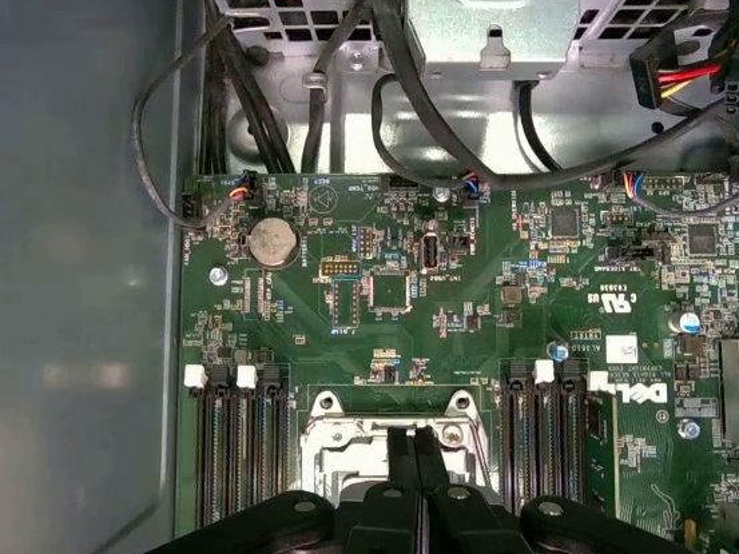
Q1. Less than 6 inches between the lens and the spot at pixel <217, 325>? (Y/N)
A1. N

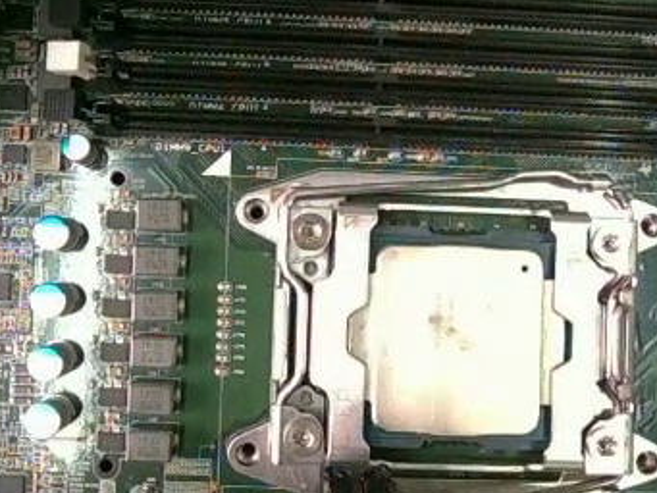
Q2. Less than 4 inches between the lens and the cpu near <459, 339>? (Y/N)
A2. N

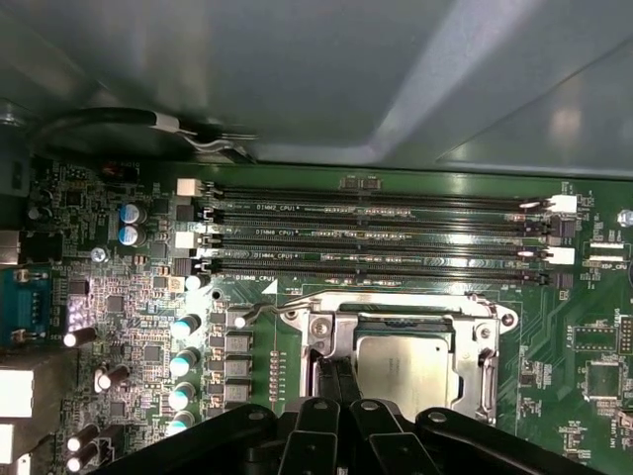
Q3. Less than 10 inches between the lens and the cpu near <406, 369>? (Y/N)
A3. Y

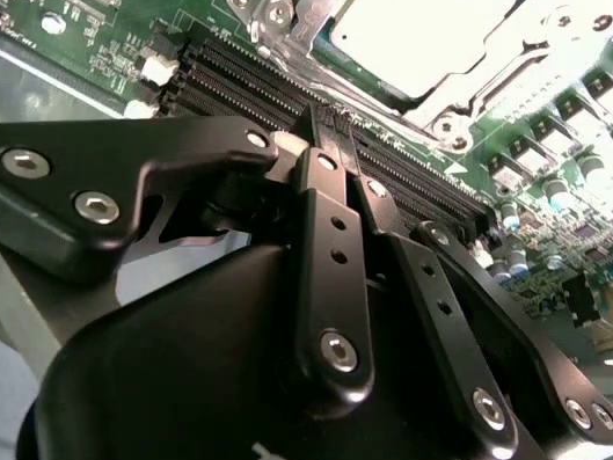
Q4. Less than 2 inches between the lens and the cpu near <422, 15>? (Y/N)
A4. N

